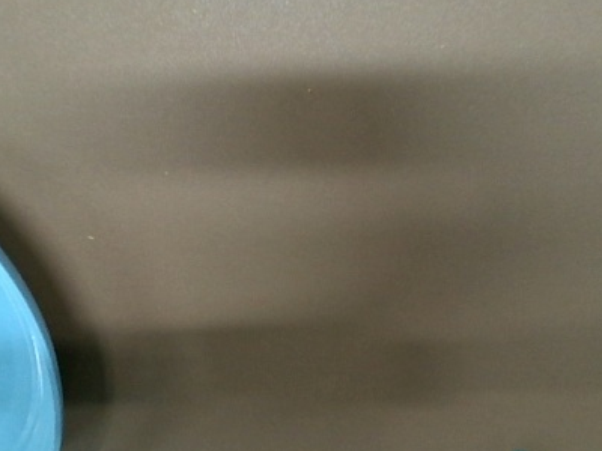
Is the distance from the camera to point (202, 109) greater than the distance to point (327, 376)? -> Nope
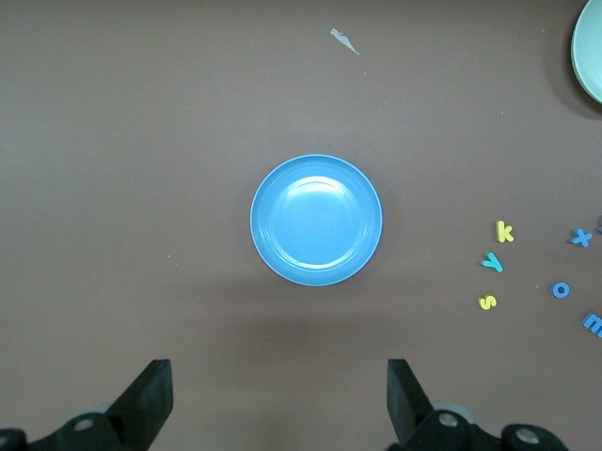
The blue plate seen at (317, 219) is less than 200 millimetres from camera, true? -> Nope
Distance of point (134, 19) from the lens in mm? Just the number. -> 548
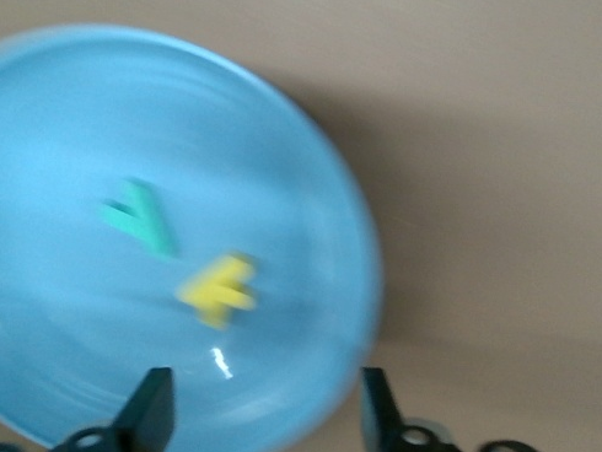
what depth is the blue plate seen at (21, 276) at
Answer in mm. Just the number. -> 213
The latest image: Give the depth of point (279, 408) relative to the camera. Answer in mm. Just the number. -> 221
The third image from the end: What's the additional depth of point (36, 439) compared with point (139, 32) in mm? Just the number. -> 29
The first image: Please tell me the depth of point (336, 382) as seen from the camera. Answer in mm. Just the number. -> 227
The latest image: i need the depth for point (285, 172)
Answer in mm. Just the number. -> 193
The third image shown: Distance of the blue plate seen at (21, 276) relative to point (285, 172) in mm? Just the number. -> 129
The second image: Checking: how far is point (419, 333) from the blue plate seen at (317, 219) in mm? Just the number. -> 245
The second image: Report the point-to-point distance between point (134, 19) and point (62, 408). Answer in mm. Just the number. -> 641
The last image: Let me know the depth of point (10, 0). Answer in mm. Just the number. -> 179
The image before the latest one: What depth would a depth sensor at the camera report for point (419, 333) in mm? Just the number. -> 580
